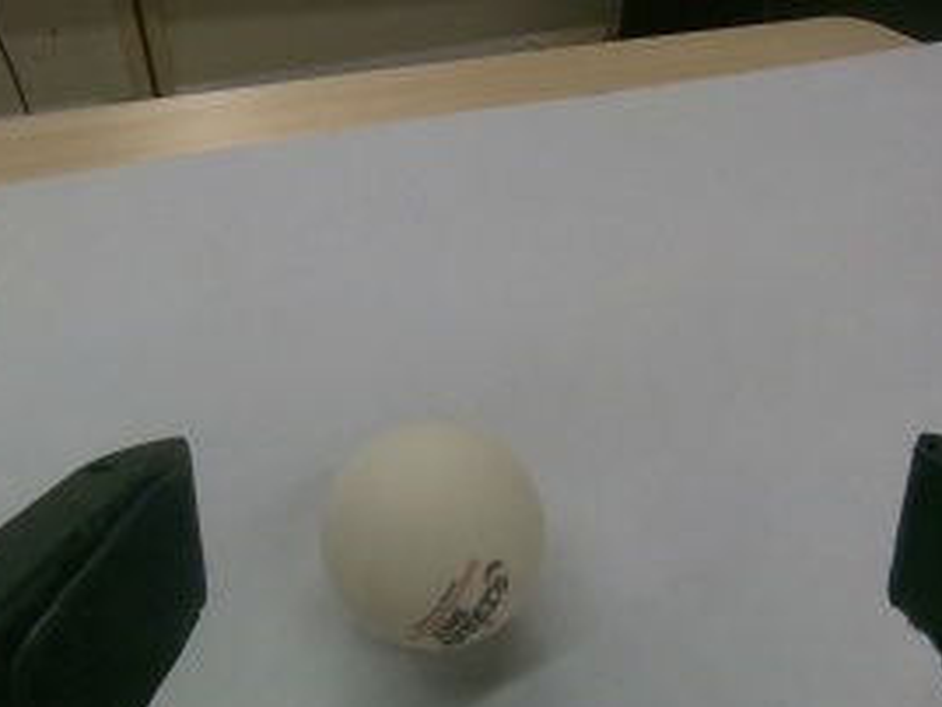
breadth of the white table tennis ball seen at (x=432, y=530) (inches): 1.5
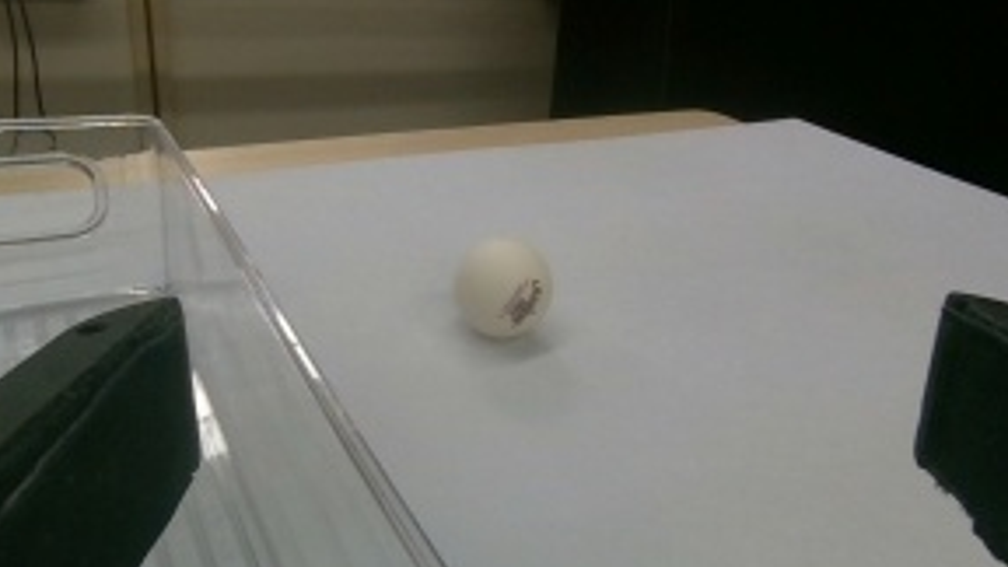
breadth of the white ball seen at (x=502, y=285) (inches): 1.5
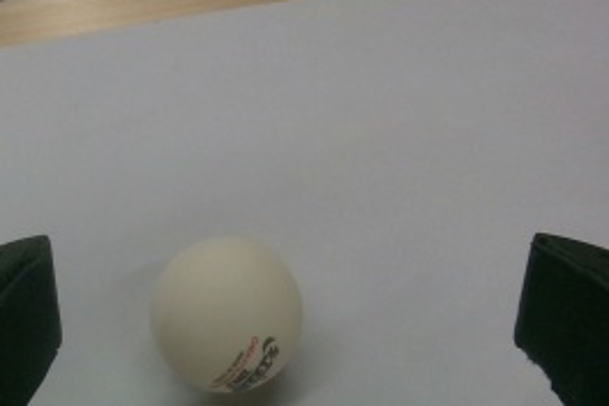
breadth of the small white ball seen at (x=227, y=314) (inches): 1.5
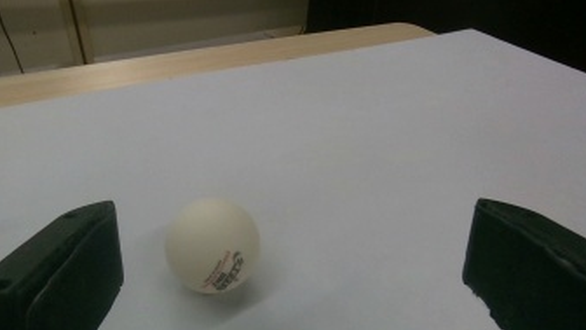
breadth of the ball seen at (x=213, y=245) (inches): 1.5
